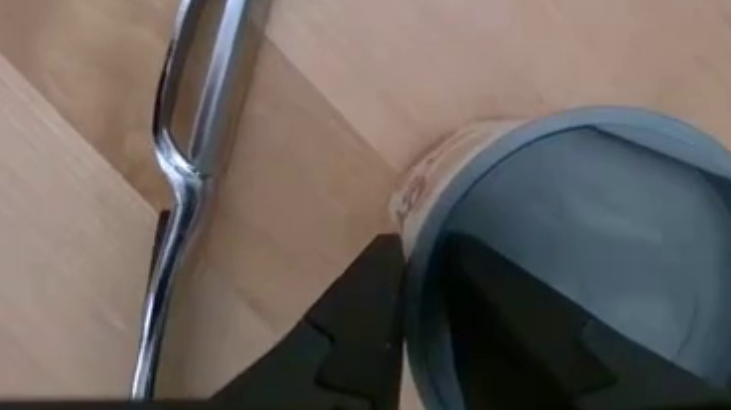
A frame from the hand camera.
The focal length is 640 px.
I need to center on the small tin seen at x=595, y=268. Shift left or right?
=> right
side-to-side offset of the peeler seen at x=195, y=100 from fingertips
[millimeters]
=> left 52 mm
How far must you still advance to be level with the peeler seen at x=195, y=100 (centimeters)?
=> 4.8 cm
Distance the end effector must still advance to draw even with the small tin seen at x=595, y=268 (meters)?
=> 0.007 m
